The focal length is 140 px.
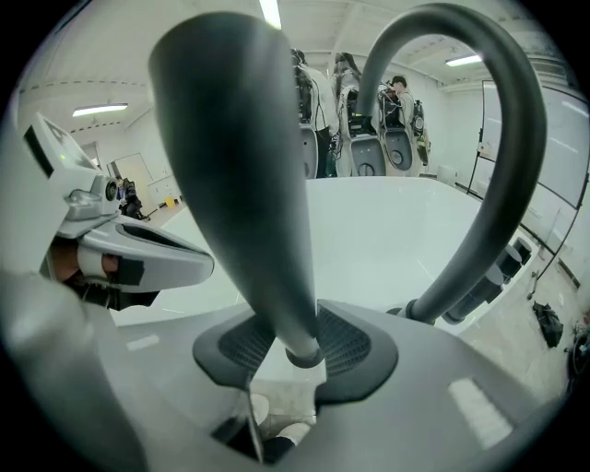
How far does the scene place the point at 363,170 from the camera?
111.6cm

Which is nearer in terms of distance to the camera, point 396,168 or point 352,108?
point 352,108

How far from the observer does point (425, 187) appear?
2.024 ft

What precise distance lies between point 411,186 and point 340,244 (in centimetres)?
52.6

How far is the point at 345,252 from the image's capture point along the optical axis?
0.790 m

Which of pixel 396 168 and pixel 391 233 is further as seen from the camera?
pixel 396 168

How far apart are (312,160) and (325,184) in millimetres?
348

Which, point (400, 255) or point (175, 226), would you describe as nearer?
point (175, 226)

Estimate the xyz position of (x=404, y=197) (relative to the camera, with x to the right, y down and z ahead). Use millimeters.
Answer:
(589, -199, 658)

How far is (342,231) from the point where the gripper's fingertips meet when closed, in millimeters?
698

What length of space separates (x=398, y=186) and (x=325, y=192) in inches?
16.08

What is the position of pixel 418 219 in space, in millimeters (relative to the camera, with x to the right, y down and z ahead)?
(730, -82, 691)

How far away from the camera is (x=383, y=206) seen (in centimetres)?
69.1

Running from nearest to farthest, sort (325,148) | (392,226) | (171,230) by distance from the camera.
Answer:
(171,230) < (392,226) < (325,148)

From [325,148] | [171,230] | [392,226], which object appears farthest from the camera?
[325,148]

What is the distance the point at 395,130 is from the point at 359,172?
66.0 cm

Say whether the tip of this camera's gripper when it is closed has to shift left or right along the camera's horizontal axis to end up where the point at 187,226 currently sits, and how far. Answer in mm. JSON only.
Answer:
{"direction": "left", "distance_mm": 516}

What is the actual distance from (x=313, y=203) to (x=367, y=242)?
1.287ft

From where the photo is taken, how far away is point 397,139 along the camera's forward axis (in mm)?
1081

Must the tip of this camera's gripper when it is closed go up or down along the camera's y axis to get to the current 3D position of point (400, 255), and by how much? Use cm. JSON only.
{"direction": "down", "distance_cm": 8.4}

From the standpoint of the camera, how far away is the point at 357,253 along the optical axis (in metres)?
0.784

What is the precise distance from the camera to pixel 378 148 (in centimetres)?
99.9

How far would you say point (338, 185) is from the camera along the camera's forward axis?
664 mm

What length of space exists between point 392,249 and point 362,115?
3.492 ft

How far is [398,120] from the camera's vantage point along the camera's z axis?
3.205ft

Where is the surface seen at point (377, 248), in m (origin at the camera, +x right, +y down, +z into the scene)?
(0.472, 0.091, 0.770)

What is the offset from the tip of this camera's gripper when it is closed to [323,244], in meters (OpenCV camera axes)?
(0.147, 0.013, 0.685)
